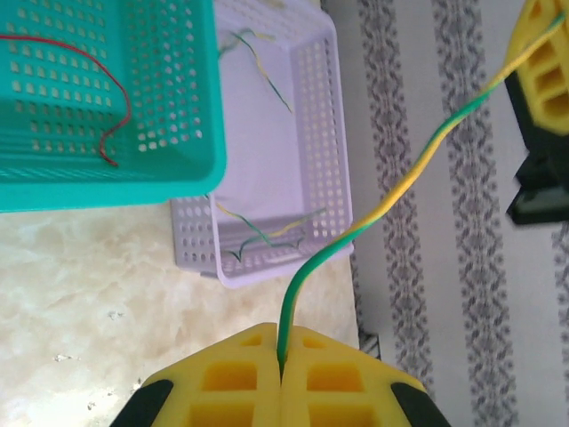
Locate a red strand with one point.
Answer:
[126, 93]

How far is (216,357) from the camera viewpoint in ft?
0.239

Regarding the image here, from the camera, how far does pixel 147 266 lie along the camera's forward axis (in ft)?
1.152

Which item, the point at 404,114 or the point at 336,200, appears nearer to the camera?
the point at 336,200

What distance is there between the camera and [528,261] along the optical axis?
0.542 metres

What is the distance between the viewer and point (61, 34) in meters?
0.300

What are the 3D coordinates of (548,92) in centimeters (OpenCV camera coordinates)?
(10.8, -5.0, 13.9)

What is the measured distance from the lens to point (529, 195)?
0.172 m

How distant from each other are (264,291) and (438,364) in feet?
1.318

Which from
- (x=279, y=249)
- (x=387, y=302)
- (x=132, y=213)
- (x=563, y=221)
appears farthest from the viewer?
(x=387, y=302)

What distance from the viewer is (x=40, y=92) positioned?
0.286m

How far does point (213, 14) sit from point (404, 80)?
447 mm

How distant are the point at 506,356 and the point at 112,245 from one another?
625 mm

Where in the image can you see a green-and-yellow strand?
(390,196)

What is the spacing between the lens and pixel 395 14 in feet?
2.066

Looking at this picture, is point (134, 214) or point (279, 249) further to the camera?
point (279, 249)

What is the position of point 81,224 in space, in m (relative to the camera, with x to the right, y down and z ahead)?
(-0.174, 0.007, 0.306)

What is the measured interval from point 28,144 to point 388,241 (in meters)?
0.593

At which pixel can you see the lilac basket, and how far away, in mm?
(311, 134), 534 mm

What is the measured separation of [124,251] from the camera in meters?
0.334
